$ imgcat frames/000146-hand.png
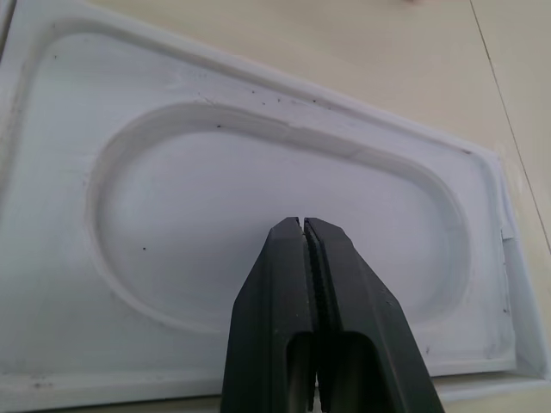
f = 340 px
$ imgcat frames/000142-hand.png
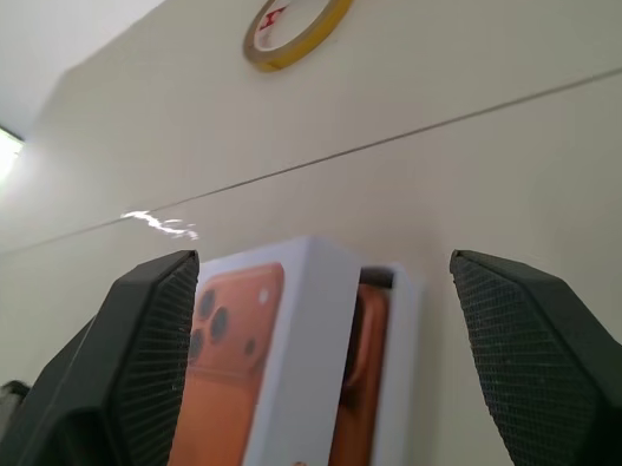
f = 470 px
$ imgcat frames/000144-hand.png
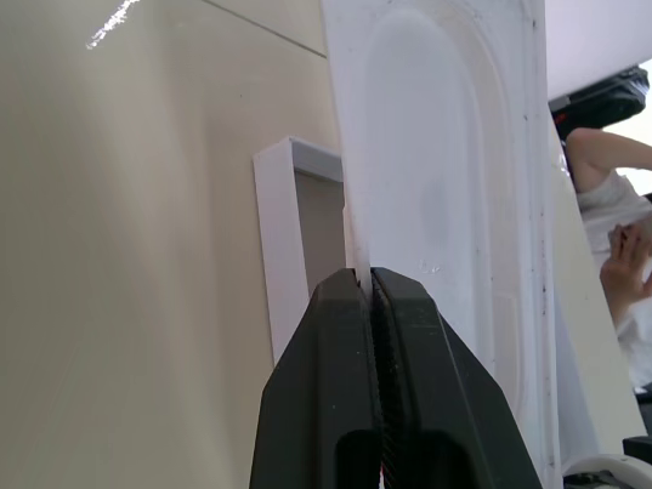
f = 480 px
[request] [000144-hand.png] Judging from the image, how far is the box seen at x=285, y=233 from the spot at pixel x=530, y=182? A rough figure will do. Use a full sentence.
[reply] The estimated distance from the spot at pixel x=530, y=182 to the box seen at x=285, y=233 is 9 cm.
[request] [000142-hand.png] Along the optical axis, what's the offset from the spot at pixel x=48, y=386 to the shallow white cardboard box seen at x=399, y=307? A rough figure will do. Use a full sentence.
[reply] With the spot at pixel x=48, y=386 set to zero depth, the shallow white cardboard box seen at x=399, y=307 sits at 12 cm.
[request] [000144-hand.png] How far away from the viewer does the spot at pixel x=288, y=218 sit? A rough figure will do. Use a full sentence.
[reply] The spot at pixel x=288, y=218 lies at roughly 19 cm from the camera.
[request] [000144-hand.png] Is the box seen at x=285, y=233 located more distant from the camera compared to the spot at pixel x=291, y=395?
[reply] yes
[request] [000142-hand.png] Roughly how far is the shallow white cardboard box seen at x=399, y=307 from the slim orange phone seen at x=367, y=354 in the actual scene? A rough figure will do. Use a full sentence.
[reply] The slim orange phone seen at x=367, y=354 lies at a distance from the shallow white cardboard box seen at x=399, y=307 of about 2 cm.
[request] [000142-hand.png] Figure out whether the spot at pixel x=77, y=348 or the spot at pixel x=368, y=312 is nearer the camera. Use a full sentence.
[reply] Depth-wise, of the spot at pixel x=368, y=312 and the spot at pixel x=77, y=348, the nearer is the spot at pixel x=77, y=348.
